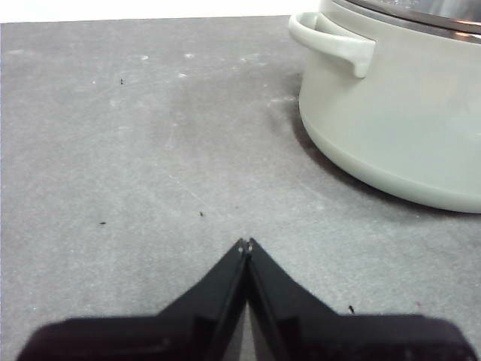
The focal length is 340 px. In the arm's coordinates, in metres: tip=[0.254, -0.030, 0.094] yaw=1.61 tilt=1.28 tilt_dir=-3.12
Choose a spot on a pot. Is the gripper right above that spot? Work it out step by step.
Pot: at (389, 98)
Going straight down, the gripper lands at: (241, 355)
Error right in the image ~ 0.093 m
Error up in the image ~ 0.117 m
Image right, in the arm's axes = (cos(yaw), sin(yaw)) = (cos(1.61), sin(1.61)) = (-0.039, 0.999)
Image up, in the arm's axes = (-sin(yaw), cos(yaw)) = (-0.999, -0.039)
Move = error right * image right + error up * image up = 0.093 * (-0.039, 0.999) + 0.117 * (-0.999, -0.039) = (-0.121, 0.088) m
Target = tip + move = (0.254, -0.030) + (-0.121, 0.088) = (0.133, 0.058) m
Distance to move = sqrt((-0.121)**2 + 0.088**2) = 0.150 m
Lined up (within 0.02 m)? 0.150 >= 0.02, so no
